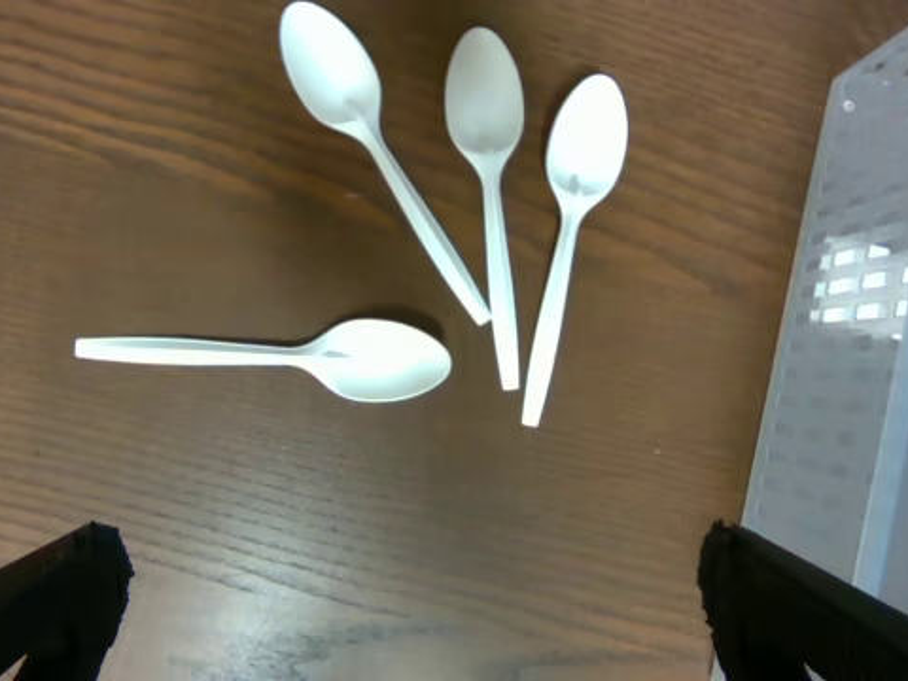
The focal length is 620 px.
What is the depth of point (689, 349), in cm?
30.6
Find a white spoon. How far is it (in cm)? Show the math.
Position in the image: (379, 362)
Opposite edges: (101, 361), (451, 361)
Apparent size = 451 - 101 = 350 px
Physical size ≈ 15.9 cm
Distance = focal length × physical size / apparent size = 620 × 15.9 / 350 = 28.2 cm
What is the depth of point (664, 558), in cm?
30.2
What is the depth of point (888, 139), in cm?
26.2
